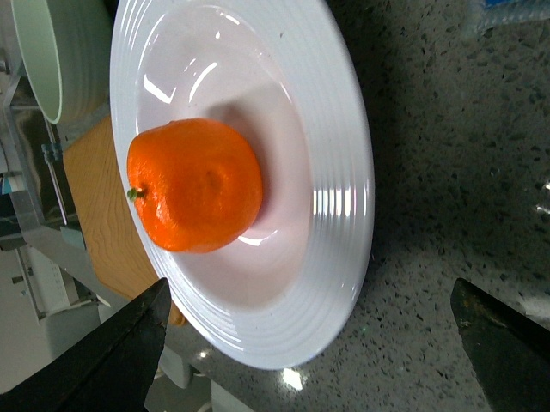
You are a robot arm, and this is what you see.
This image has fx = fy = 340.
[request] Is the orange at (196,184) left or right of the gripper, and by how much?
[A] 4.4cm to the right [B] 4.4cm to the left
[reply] B
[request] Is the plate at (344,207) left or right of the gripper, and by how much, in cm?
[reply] 1.5cm to the right.
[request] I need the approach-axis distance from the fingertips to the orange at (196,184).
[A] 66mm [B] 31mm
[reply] A
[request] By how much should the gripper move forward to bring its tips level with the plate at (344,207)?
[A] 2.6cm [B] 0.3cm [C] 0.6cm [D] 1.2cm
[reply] A
